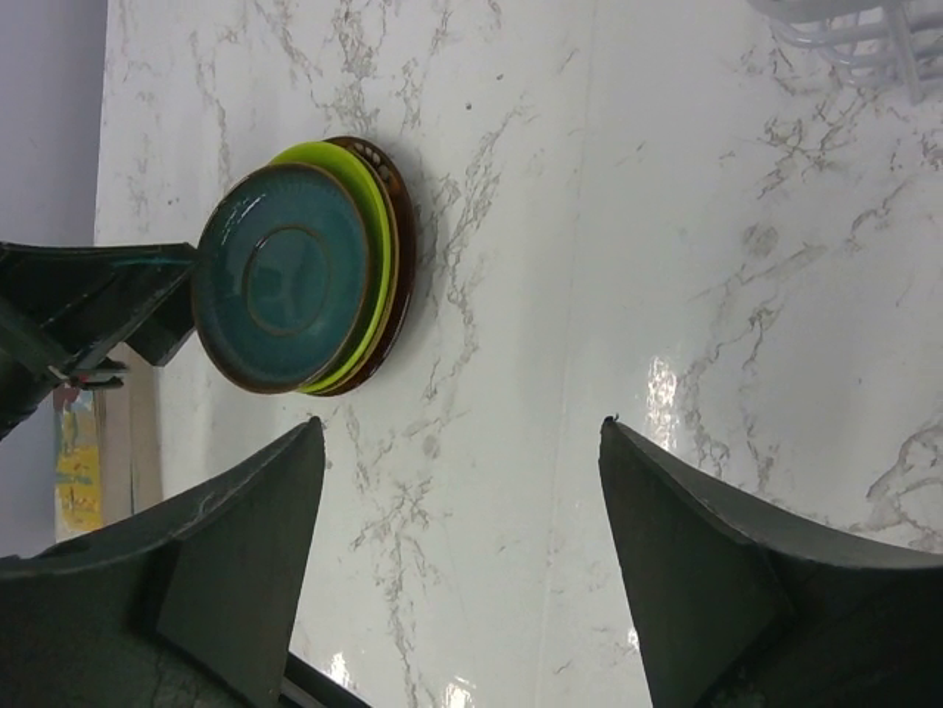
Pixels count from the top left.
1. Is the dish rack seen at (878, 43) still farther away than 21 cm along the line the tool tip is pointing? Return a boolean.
false
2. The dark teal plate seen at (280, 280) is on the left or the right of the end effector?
left
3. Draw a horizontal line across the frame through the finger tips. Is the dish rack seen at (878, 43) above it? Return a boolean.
true
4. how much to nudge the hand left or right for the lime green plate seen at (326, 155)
left by 8.1 cm
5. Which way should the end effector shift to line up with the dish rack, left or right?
right
